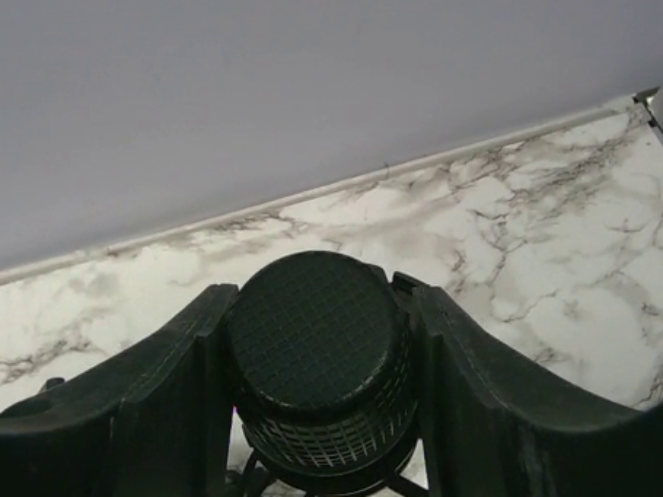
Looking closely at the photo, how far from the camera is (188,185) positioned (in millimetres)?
472

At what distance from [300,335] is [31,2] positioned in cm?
27.3

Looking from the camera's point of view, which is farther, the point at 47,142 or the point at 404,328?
the point at 47,142

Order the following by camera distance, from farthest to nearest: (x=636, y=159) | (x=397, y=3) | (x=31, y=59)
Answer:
(x=636, y=159) > (x=397, y=3) > (x=31, y=59)

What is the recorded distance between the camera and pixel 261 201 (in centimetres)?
51.2

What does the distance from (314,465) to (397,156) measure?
16.54 inches

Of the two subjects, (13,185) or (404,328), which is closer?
(404,328)

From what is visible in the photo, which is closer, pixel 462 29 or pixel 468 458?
pixel 468 458

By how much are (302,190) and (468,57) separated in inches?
7.25

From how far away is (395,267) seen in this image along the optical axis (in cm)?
47.5

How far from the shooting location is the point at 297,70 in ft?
1.268

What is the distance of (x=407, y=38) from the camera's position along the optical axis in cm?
38.6

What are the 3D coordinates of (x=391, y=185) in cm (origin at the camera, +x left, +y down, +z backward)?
(-5.3, -5.6, -50.7)

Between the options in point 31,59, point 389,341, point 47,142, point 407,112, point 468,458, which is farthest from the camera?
point 407,112

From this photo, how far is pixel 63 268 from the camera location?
1.647 ft

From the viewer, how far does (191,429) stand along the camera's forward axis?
0.095 meters

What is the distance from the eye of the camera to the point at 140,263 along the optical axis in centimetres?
49.8

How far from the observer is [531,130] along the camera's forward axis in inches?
20.43

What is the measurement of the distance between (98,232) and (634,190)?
46.6 cm

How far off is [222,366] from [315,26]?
0.955 ft

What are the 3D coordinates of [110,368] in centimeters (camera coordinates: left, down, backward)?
(3.5, 1.9, -9.3)

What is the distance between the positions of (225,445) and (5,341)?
1.444ft

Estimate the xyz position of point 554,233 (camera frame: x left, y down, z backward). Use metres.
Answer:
(-0.188, -0.012, -0.475)
